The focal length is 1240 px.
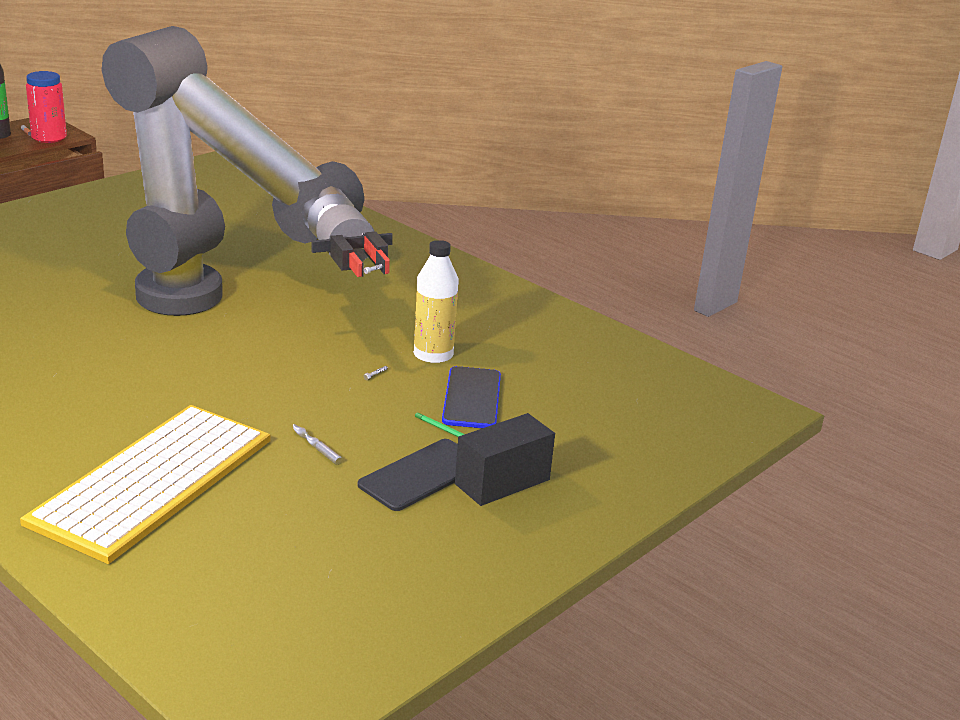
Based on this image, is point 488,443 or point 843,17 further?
point 843,17

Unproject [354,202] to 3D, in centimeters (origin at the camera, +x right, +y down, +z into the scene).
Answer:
(-19.8, -24.9, 196.1)

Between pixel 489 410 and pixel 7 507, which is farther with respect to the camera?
pixel 489 410

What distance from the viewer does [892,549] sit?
2.966 m

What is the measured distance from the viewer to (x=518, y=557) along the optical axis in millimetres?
1439

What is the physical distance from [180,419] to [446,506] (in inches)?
14.78

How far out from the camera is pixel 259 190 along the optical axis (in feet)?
7.749

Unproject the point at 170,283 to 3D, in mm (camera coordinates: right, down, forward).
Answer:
(-473, -117, 1896)

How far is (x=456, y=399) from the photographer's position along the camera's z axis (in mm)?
1723

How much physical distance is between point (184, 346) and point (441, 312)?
38.1 cm

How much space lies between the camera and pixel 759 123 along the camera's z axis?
374.2cm

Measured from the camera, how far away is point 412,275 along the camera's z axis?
2082 mm

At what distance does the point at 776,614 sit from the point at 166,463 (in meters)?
1.645

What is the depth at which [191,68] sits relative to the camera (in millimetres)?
1779

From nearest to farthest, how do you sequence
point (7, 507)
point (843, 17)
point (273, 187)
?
point (7, 507)
point (273, 187)
point (843, 17)

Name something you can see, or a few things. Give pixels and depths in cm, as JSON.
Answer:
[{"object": "bottle", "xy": [436, 306], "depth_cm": 178.2}, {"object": "phone", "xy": [413, 476], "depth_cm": 155.3}]

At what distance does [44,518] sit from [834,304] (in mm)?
3224

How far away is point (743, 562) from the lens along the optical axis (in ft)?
9.448
